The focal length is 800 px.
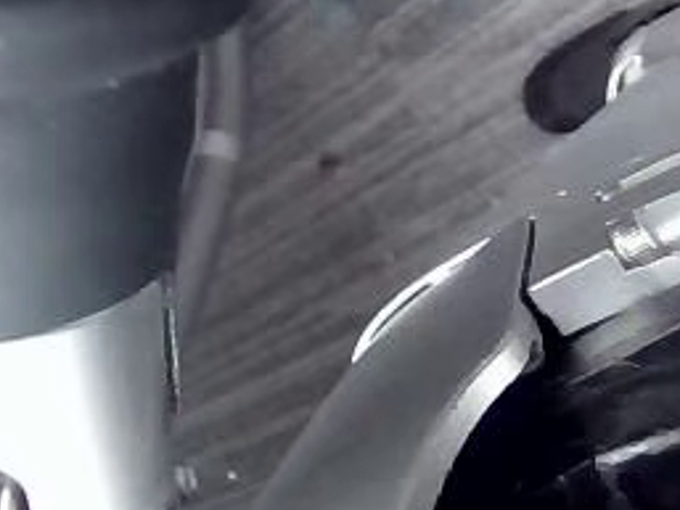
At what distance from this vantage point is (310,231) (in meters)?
0.781

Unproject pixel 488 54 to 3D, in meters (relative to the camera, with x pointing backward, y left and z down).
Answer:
(-0.639, -0.119, -0.163)

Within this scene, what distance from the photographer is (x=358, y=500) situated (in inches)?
3.55

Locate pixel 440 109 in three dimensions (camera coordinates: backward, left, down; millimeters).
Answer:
(-673, -85, -124)

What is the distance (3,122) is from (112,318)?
0.018 meters

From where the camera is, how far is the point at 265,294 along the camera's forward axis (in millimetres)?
839

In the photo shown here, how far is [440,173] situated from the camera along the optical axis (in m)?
0.694

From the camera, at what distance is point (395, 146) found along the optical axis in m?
0.707

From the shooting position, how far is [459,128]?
0.673 m

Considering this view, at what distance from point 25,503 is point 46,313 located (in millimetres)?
29

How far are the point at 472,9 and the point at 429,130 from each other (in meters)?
0.108

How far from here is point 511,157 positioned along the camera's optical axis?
66.1 centimetres

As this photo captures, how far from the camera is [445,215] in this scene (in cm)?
70.7

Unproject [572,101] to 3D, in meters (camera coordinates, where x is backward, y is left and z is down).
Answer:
(-0.620, -0.181, -0.120)

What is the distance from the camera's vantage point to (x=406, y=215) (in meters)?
0.725

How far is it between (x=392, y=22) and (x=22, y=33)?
2.133 ft
